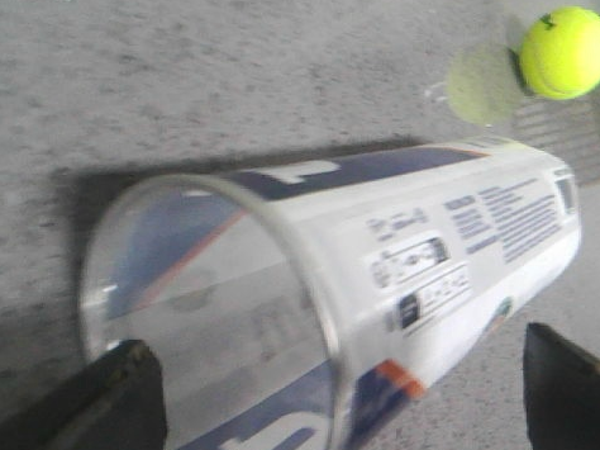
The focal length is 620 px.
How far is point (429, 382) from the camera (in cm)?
15.4
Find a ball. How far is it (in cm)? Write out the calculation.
Position in the image: (567, 47)
Endpoints: (535, 22), (597, 84)
Span in the image = √((597 - 535)² + (84 - 22)²) = 88 px
Actual span ≈ 6.4 cm
Distance from the camera = focal length × actual span / span in the image = 620 × 6.4 / 88 = 45.1 cm
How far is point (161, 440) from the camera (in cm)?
11.0
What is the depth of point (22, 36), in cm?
15.5
